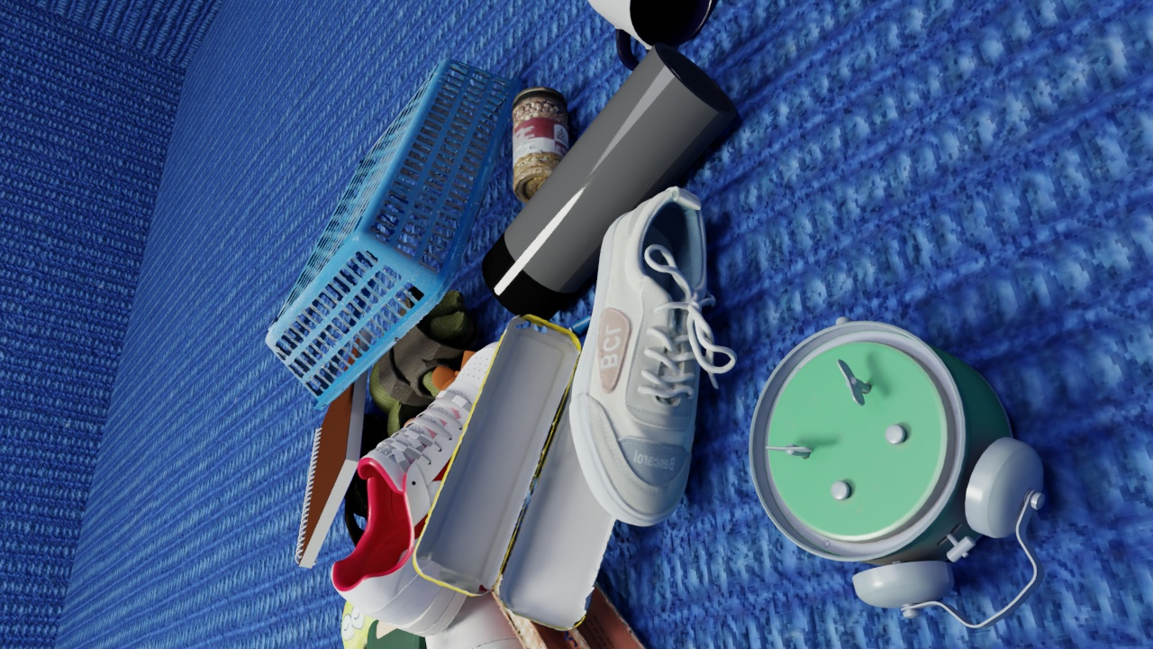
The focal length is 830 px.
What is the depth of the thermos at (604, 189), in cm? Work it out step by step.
Opposite edges: (704, 71), (510, 312)
Physical size across the view: about 25.6 cm
Apparent size = sqrt((704 - 510)^2 + (312 - 71)^2) = 309 px
Distance from the camera = focal length * physical size / apparent size = 830 * 25.6 / 309 = 68.8 cm
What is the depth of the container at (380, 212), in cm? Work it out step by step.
Opposite edges: (498, 77), (316, 407)
Physical size across the view: about 39.5 cm
Apparent size = sqrt((498 - 316)^2 + (407 - 77)^2) = 377 px
Distance from the camera = focal length * physical size / apparent size = 830 * 39.5 / 377 = 87.0 cm
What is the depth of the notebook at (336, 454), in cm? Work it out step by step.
Opposite edges: (345, 388), (314, 564)
Physical size across the view: about 19.6 cm
Apparent size = sqrt((345 - 314)^2 + (564 - 388)^2) = 179 px
Distance from the camera = focal length * physical size / apparent size = 830 * 19.6 / 179 = 90.9 cm
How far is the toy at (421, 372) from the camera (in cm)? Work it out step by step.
Opposite edges: (376, 407), (470, 315)
Physical size across the view: about 13.6 cm
Apparent size = sqrt((470 - 376)^2 + (407 - 315)^2) = 132 px
Distance from the camera = focal length * physical size / apparent size = 830 * 13.6 / 132 = 85.5 cm
